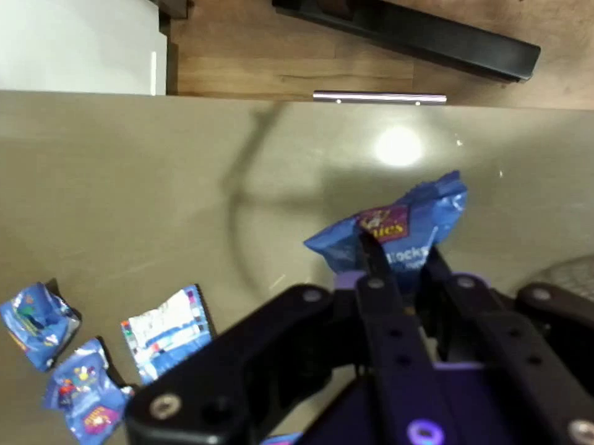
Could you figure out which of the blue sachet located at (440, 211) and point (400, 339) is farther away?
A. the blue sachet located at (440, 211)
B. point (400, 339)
A. the blue sachet located at (440, 211)
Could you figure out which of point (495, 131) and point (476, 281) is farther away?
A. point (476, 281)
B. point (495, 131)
B. point (495, 131)
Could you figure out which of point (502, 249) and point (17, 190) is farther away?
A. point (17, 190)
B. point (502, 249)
A. point (17, 190)
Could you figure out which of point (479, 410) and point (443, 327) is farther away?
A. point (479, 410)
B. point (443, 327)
B. point (443, 327)
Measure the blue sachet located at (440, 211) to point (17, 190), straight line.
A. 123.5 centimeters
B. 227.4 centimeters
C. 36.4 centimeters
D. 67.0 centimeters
C. 36.4 centimeters
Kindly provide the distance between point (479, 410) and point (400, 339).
2.0 centimeters
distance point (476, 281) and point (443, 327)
1.6 centimeters
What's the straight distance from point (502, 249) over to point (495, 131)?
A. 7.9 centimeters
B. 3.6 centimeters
A. 7.9 centimeters
